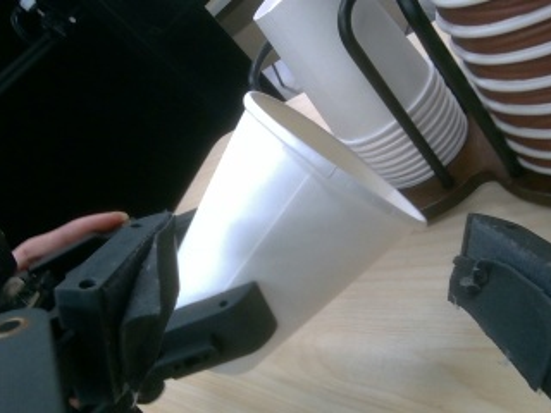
How far from the camera would you say pixel 221,284 is?
A: 5.0 inches
B: 23.3 inches
C: 8.4 inches
D: 14.0 inches

A: 5.0 inches

Is pixel 229,394 nearer to the camera than the white paper cup @ 295,222, or the other way round?
A: pixel 229,394
B: the white paper cup @ 295,222

B: the white paper cup @ 295,222

Checking: how far is the white paper cup @ 295,222 from pixel 221,284?
A: 0.5 inches
B: 0.9 inches
C: 2.4 inches
D: 1.4 inches

D: 1.4 inches

How far away does pixel 410,288 sit from the point where this was shot?
A: 8.3 inches
B: 18.2 inches

A: 8.3 inches

